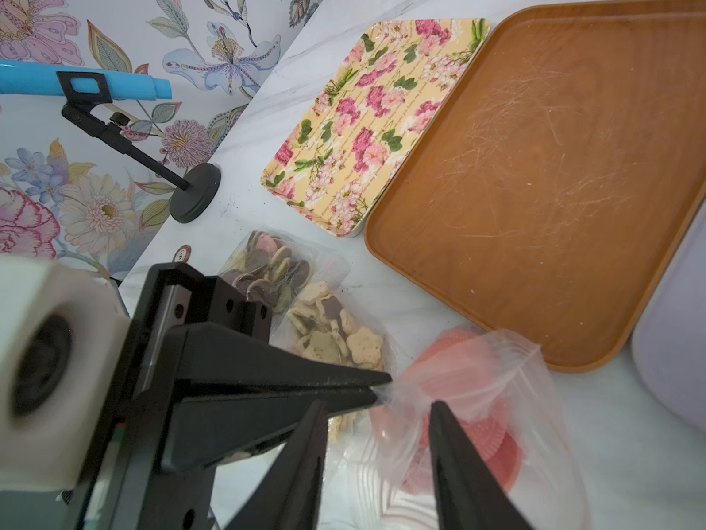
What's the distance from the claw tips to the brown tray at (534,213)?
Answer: Distance is 211mm.
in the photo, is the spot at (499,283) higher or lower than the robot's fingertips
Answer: In the photo, the spot at (499,283) appears higher than the robot's fingertips.
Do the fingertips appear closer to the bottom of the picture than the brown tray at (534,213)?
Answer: Yes.
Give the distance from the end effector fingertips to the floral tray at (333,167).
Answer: About 334mm.
